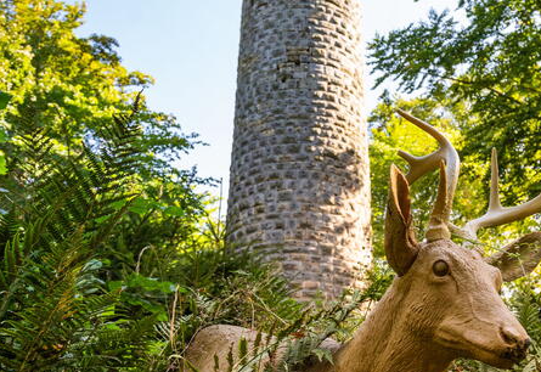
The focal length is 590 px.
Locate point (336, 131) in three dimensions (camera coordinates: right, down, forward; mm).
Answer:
(870, -709, 7742)

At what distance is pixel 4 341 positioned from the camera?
132cm

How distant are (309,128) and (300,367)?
5942mm

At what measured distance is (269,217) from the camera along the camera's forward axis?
7.25m

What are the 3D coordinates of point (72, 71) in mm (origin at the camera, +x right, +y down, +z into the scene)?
(-5124, -3007, 16134)

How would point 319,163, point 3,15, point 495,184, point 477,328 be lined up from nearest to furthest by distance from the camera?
point 477,328
point 495,184
point 319,163
point 3,15

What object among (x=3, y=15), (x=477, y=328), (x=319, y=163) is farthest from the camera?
(x=3, y=15)

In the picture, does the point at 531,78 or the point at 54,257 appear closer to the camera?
the point at 54,257

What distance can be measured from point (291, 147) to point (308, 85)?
0.94m

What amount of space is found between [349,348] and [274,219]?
5.39 meters

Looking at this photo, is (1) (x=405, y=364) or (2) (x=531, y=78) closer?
(1) (x=405, y=364)

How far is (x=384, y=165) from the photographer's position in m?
16.9

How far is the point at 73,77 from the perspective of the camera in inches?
580

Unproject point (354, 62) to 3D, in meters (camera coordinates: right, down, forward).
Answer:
(1.21, -1.76, 8.40)

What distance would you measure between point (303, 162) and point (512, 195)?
487cm

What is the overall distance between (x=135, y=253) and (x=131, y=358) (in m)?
2.69

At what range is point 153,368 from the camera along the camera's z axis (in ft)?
5.57

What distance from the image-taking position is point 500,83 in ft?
34.4

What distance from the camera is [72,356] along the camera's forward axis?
1.42 metres

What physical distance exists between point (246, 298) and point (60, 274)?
162cm

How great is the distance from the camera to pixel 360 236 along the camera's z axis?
7398mm

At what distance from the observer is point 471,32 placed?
10456 mm

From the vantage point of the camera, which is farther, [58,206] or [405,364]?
[405,364]
